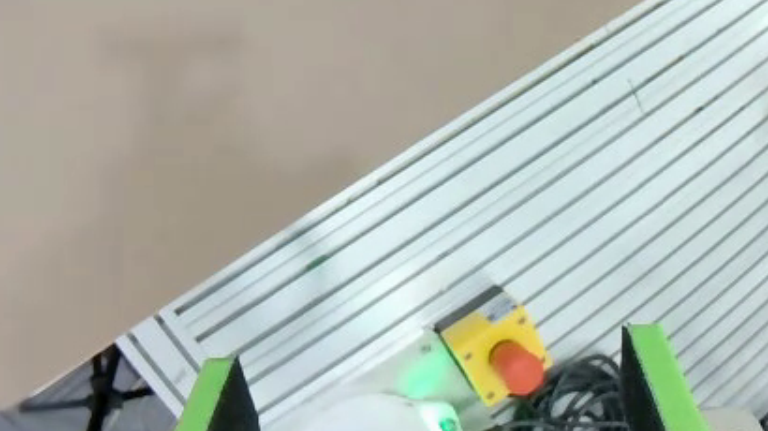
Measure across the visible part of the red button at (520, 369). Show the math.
Physical size ≈ 4.9 cm
Opposite edges: (502, 342), (534, 389)
Size in the image = √((534 - 502)² + (389 - 342)²) = 57 px
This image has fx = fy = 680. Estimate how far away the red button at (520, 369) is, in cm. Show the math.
Depth = focal length · physical size / size in the image = 680 · 4.9 / 57 = 58.5 cm
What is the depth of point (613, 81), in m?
0.64
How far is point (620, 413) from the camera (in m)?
0.68
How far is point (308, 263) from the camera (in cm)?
57.7
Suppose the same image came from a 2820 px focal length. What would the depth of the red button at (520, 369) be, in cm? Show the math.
Depth = focal length · physical size / size in the image = 2820 · 4.9 / 57 = 242.4 cm
